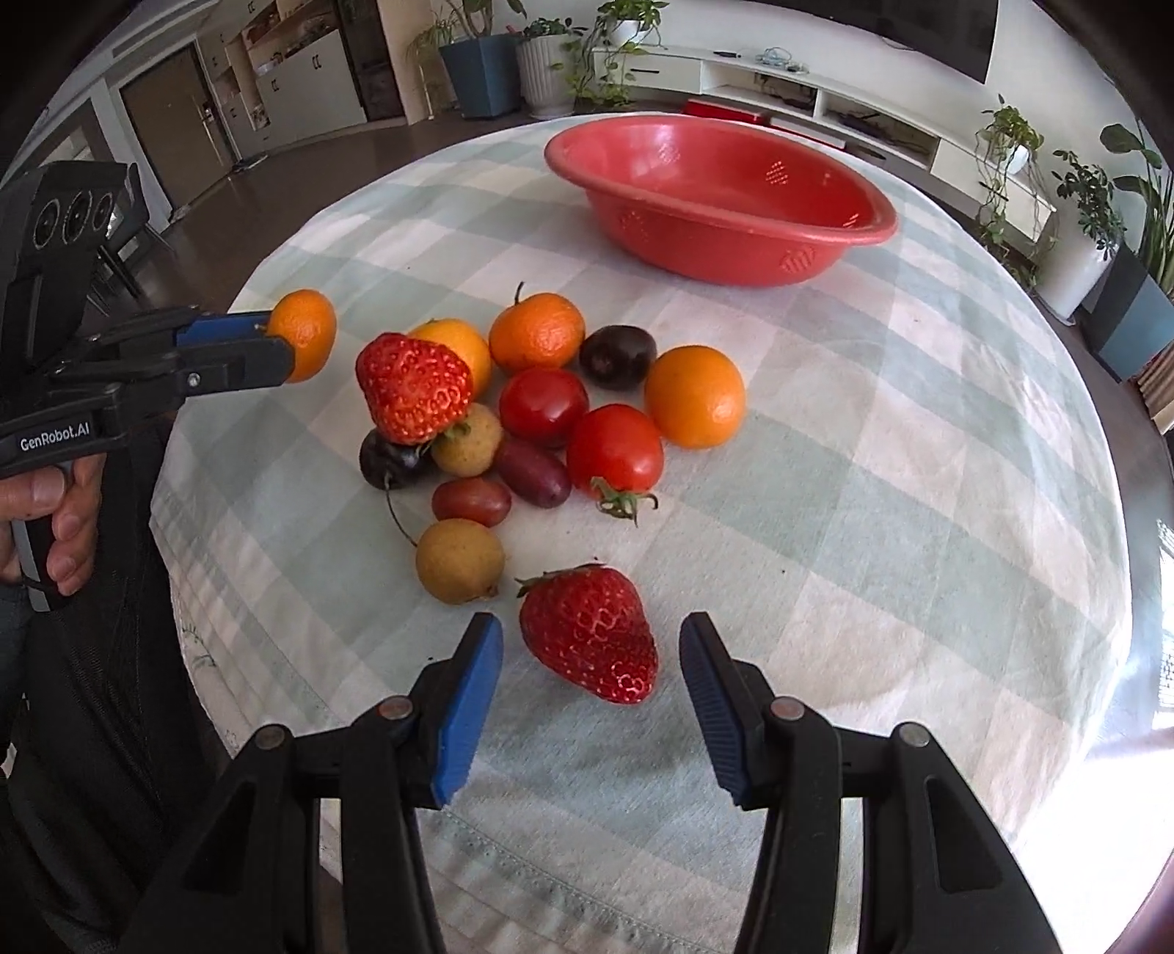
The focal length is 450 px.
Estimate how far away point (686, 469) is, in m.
0.158
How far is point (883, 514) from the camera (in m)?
0.145
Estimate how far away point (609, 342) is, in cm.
16.0
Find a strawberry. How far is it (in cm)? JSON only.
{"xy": [591, 635], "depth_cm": 10.9}
